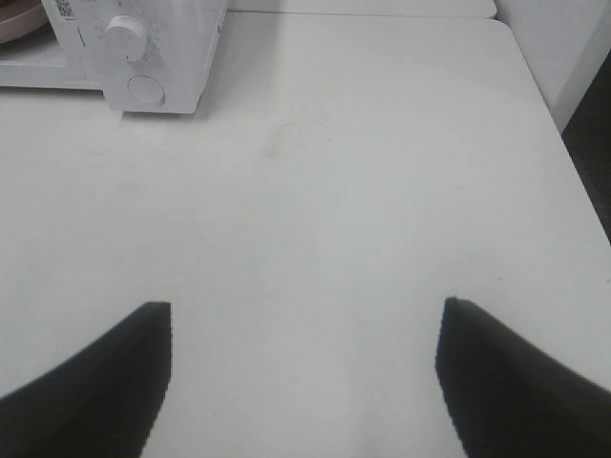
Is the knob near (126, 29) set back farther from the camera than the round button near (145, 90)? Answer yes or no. no
